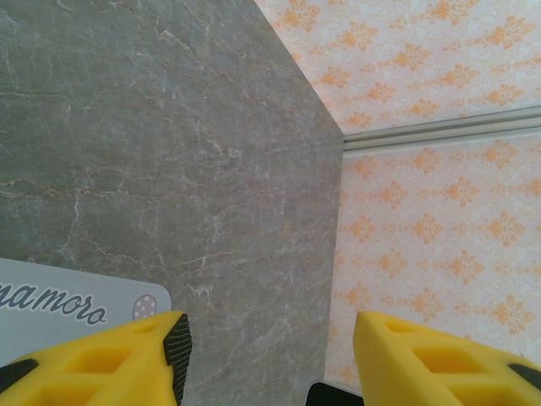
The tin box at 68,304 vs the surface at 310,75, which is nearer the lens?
the tin box at 68,304
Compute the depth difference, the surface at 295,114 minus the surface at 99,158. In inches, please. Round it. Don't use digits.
eleven inches
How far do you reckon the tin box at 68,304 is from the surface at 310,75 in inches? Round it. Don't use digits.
twenty-one inches
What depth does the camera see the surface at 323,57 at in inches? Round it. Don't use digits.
twenty-one inches
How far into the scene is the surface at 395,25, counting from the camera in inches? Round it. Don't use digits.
eighteen inches
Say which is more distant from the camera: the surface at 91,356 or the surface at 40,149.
the surface at 40,149
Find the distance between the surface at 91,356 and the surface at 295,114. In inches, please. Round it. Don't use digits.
nineteen inches
